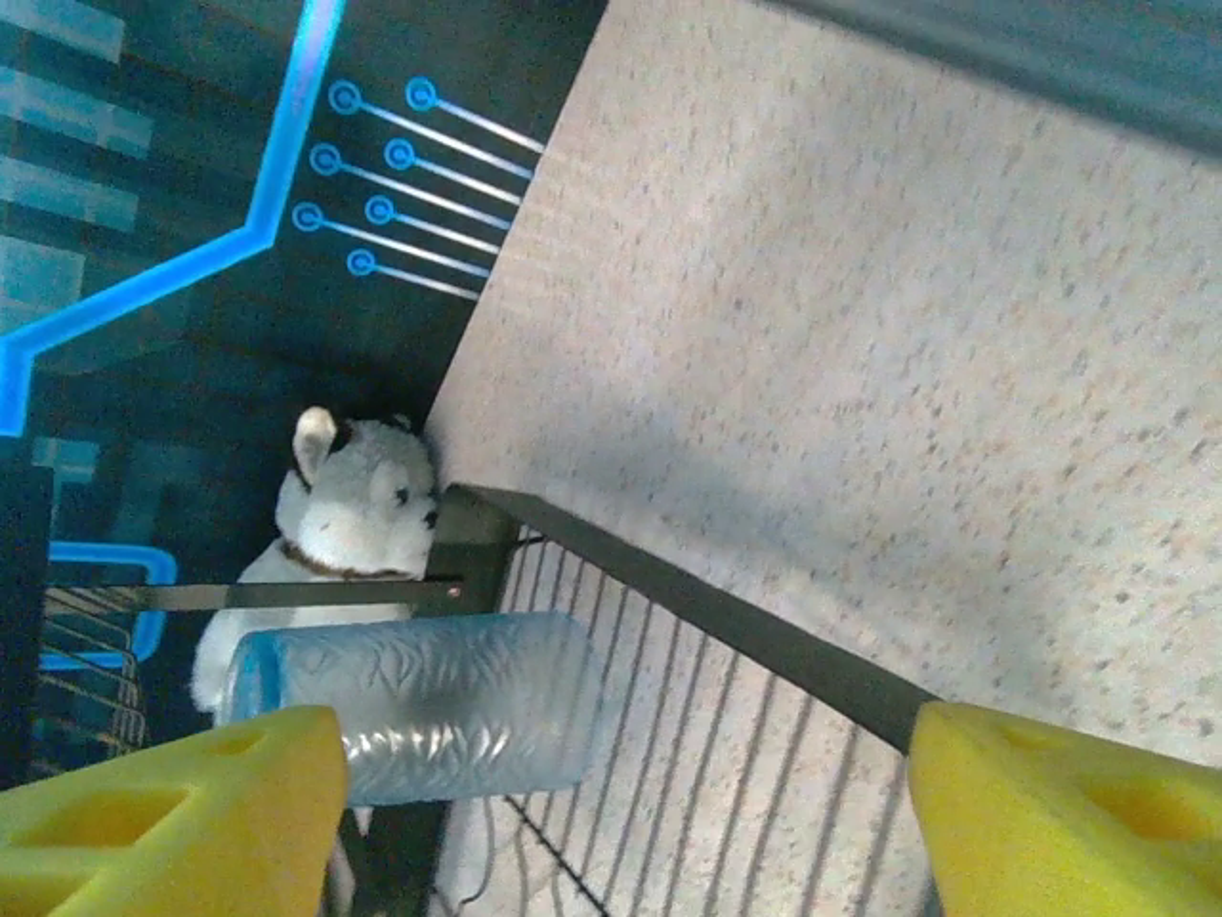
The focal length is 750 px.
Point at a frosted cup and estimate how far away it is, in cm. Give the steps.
Location: (482, 705)
Edge pixels: (406, 622), (419, 799)
Span in the image = √((419 − 406)² + (799 − 622)²) = 177 px
Actual span ≈ 6.8 cm
Depth = focal length × actual span ÷ span in the image = 750 × 6.8 ÷ 177 = 28.8 cm
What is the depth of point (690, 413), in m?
0.349
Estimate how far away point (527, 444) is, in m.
0.457
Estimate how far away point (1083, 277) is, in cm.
22.3
